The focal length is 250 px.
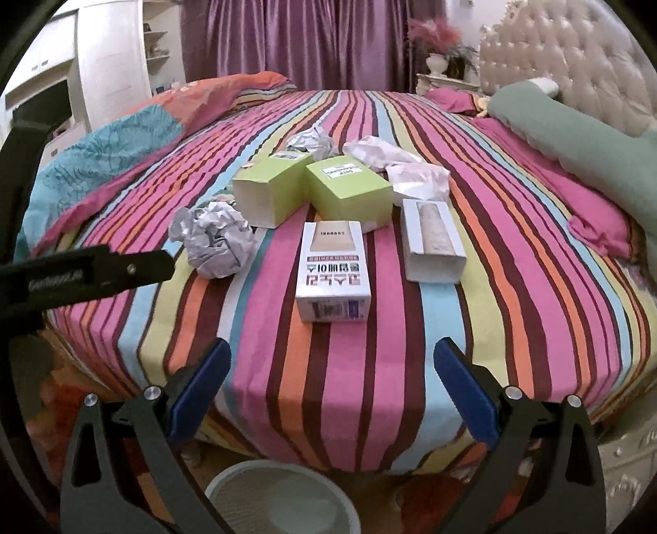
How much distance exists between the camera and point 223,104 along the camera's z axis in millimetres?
721

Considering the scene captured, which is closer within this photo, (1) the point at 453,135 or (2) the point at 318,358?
(2) the point at 318,358

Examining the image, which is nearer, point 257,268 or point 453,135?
point 257,268

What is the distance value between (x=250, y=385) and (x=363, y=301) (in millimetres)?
99

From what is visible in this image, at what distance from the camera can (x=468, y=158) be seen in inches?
16.43

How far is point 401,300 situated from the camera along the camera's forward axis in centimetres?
19.0

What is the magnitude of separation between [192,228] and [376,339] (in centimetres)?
16.7

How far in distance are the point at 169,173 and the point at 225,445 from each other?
50.5 cm

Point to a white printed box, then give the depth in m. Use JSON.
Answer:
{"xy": [333, 270], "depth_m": 0.171}

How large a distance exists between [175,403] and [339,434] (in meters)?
0.13

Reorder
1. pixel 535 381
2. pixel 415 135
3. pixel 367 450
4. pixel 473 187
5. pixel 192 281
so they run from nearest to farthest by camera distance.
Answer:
pixel 535 381 → pixel 367 450 → pixel 192 281 → pixel 473 187 → pixel 415 135

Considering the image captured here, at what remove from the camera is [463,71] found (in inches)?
60.01

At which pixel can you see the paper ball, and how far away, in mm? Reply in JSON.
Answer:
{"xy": [213, 238], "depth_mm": 181}

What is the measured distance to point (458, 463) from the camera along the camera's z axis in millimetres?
209

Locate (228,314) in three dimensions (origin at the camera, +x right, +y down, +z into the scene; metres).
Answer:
(-0.085, 0.037, 0.188)

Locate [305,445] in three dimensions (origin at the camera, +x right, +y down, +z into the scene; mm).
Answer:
(-25, 154, 180)

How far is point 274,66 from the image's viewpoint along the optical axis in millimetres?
2103

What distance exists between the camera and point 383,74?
202.1 cm

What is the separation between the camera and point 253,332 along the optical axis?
0.18 metres

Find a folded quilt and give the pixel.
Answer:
[102,156]

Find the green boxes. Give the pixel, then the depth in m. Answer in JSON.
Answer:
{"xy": [349, 193], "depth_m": 0.213}
